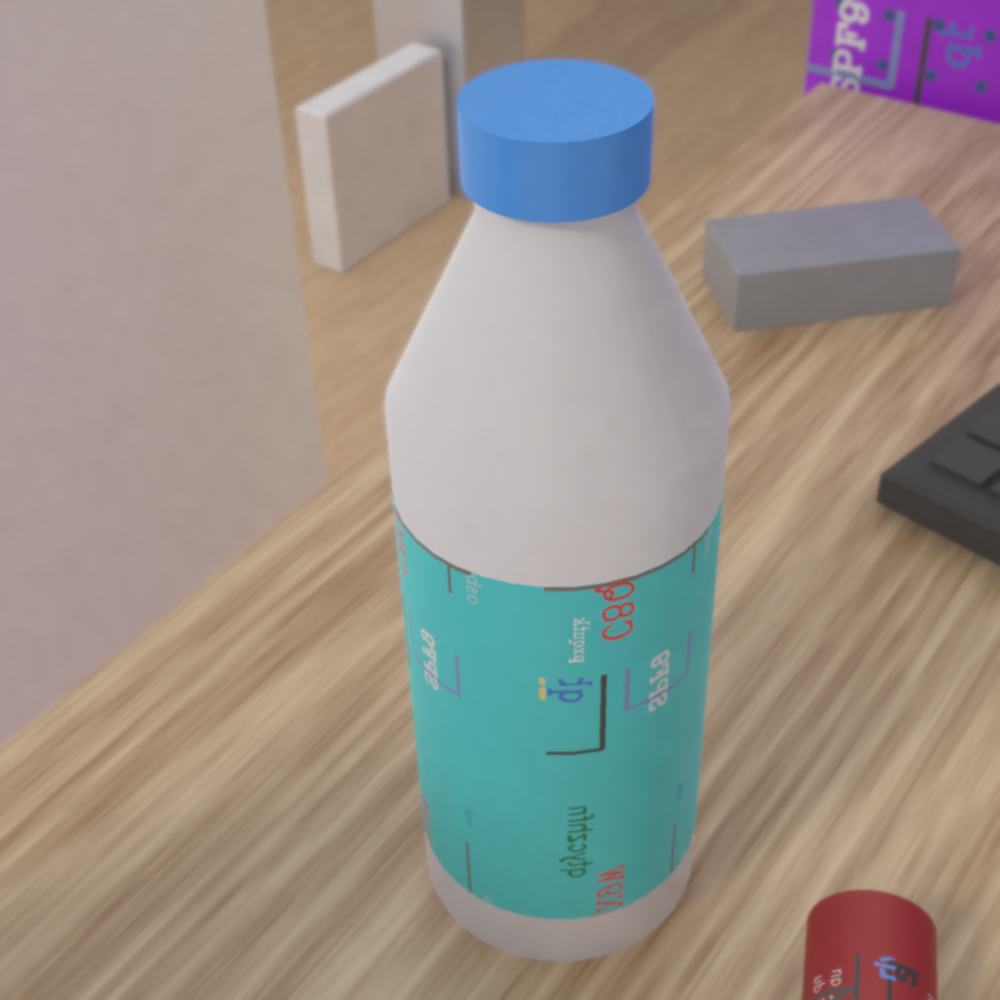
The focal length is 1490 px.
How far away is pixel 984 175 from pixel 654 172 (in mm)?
1879

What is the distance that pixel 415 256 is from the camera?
2.234 m

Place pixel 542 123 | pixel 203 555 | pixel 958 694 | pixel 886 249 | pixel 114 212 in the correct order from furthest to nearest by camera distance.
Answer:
1. pixel 203 555
2. pixel 114 212
3. pixel 886 249
4. pixel 958 694
5. pixel 542 123

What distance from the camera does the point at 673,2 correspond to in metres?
2.994

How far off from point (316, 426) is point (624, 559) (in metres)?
0.803

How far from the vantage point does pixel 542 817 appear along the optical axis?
11.34 inches

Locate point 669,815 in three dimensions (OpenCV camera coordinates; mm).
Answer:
(34, 64, 302)

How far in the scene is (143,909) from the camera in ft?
1.087

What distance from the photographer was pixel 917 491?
418 mm

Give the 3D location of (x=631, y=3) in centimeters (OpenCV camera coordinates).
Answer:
(26.4, -99.8, 299.7)

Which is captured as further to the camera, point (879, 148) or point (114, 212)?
point (114, 212)

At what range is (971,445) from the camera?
42.6 cm

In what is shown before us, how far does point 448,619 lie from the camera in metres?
0.265

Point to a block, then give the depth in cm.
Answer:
[828, 263], 49.5 cm

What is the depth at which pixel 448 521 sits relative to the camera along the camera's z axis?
0.250 meters

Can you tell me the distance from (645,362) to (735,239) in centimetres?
28.5

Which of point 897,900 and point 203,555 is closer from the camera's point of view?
point 897,900

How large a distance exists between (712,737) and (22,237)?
0.533 metres
